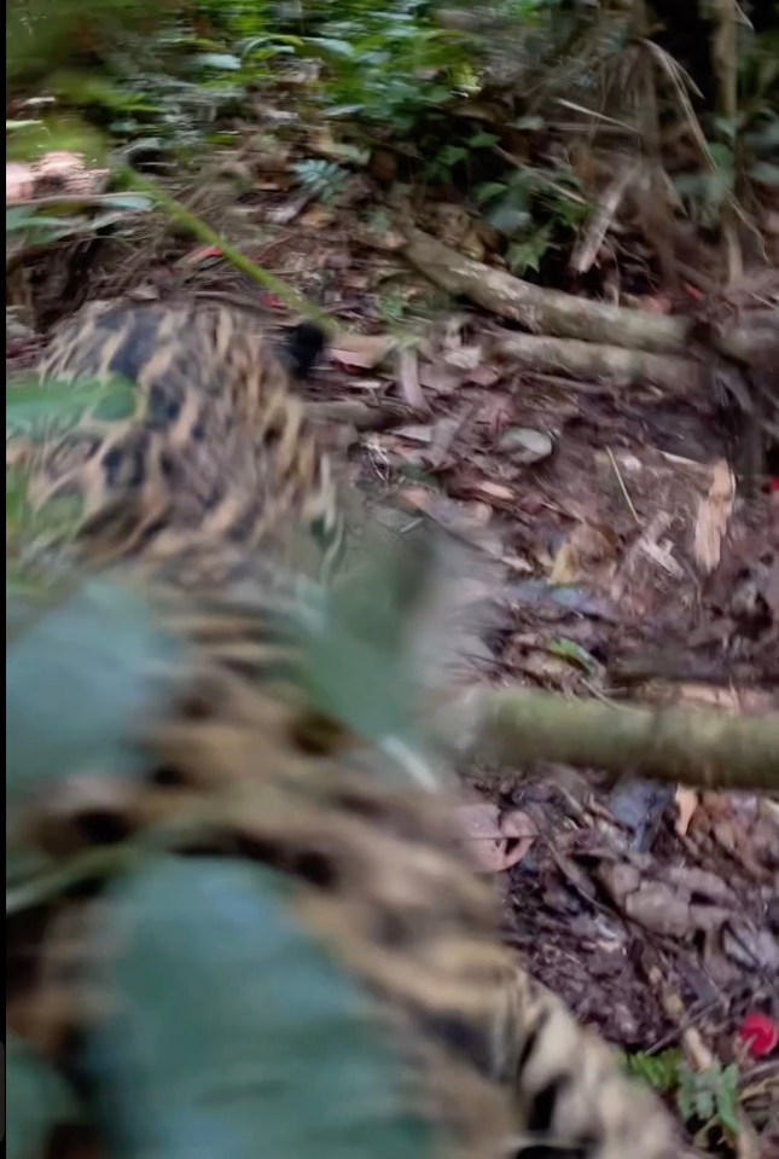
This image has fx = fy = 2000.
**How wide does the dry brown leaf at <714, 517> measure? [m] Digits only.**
0.05

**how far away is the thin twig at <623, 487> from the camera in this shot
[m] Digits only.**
3.04

